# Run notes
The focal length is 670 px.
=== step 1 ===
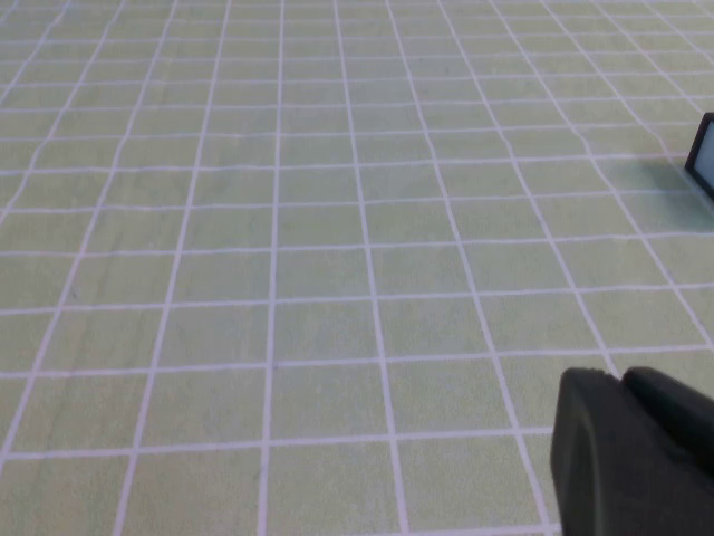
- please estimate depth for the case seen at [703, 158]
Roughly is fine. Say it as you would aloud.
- Forty centimetres.
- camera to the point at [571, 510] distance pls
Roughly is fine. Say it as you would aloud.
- Ten centimetres.
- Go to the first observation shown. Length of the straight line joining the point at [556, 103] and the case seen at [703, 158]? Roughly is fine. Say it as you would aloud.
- Twelve centimetres.
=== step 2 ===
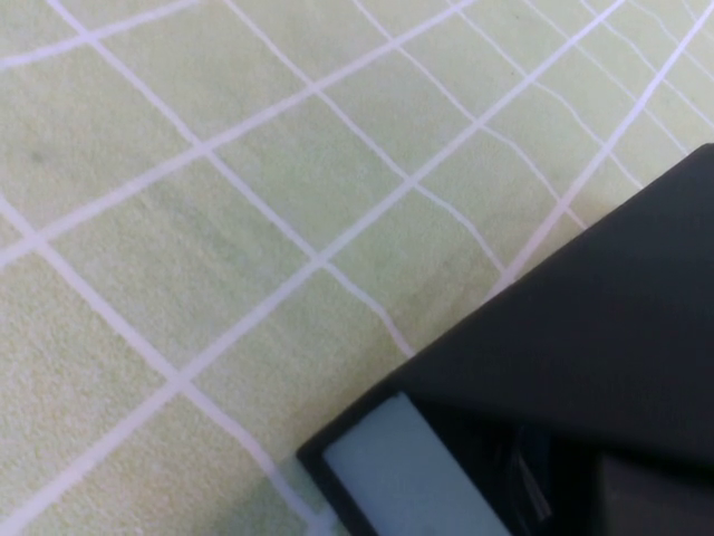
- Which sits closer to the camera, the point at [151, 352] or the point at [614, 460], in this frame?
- The point at [614, 460].
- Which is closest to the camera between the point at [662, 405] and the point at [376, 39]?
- The point at [662, 405].
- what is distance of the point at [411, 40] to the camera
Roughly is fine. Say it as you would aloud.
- Twenty-three centimetres.
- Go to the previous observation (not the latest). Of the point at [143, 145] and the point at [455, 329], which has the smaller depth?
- The point at [455, 329].
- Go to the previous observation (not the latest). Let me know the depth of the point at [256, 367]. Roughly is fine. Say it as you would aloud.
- Twenty-nine centimetres.
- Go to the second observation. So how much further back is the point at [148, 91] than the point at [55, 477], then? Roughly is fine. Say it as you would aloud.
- Five centimetres.
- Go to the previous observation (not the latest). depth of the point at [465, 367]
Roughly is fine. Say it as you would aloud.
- Twenty-nine centimetres.
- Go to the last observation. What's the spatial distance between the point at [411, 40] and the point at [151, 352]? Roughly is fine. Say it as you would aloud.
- Fifteen centimetres.
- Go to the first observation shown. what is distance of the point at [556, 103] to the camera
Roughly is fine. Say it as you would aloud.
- Forty-eight centimetres.
